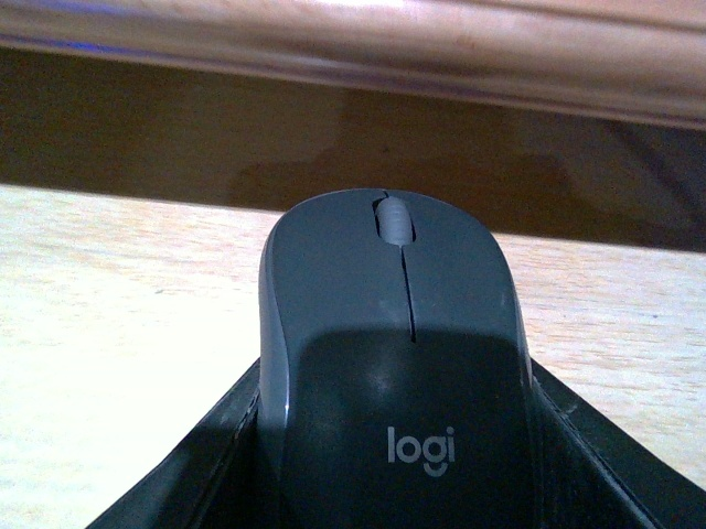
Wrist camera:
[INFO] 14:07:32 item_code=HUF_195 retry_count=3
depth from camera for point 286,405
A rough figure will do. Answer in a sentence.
It's about 76 millimeters away.
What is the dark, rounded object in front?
It is a computer mouse.
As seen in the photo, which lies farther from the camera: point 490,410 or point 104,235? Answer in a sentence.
It would be point 104,235.
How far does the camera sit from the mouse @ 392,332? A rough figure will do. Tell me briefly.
Roughly 81 millimeters from the viewpoint.
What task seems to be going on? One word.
Grasping
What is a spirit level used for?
It is used to check whether a surface is perfectly horizontal or vertical.
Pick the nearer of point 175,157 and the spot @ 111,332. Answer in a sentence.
The nearer one is the spot @ 111,332.
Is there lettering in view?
Yes, it says "logi".
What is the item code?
HUF_195
